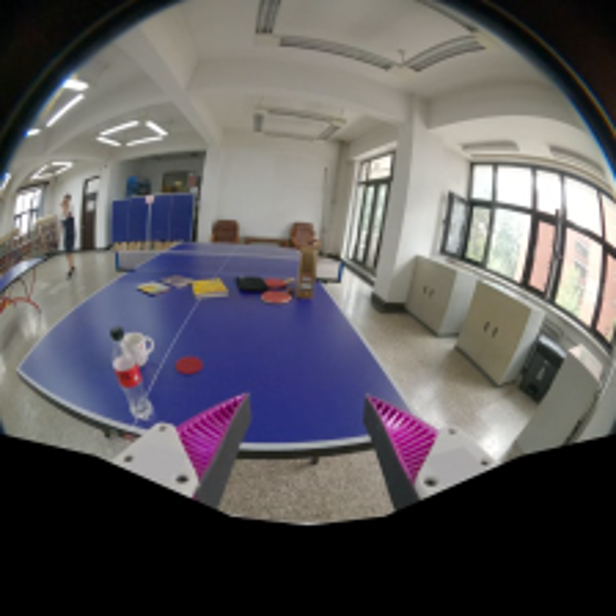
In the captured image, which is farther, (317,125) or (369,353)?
(317,125)

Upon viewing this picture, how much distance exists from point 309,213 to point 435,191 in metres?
4.261

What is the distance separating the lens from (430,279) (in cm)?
310.5

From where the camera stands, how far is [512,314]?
1.799 meters

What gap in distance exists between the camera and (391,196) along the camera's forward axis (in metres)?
3.349

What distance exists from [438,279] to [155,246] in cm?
709.2

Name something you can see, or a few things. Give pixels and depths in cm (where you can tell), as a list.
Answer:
- clear plastic water bottle (133, 375)
- blue table tennis table (262, 358): 78.5 cm
- yellow sheet (207, 287): 131.6 cm

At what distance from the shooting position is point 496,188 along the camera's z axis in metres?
2.648

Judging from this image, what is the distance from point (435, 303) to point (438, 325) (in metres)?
0.310

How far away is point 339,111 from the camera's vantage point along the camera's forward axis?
3728 mm

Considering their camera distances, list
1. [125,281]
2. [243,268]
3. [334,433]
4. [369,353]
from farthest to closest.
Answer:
[243,268]
[125,281]
[369,353]
[334,433]

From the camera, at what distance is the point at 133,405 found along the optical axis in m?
0.407

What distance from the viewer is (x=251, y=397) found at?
60.5 cm

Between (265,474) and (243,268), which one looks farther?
(243,268)

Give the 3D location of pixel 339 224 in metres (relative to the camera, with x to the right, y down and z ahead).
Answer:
(0.923, -2.455, 6.783)

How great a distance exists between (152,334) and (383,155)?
5.900 meters

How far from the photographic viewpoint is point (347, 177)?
6.162m

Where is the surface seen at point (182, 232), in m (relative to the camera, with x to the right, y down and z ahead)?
(-3.565, -2.128, 5.938)
